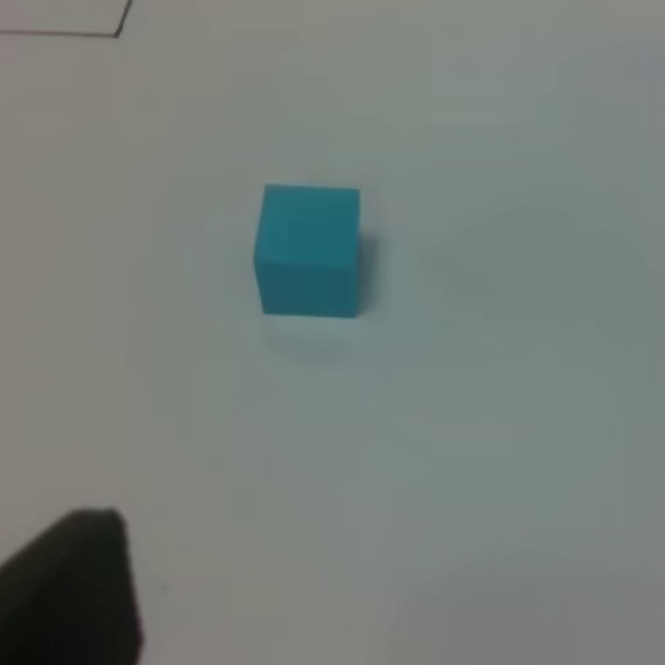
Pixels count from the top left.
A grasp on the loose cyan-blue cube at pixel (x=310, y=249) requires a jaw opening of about 4.1 cm.
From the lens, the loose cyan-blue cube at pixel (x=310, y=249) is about 39.2 cm away.
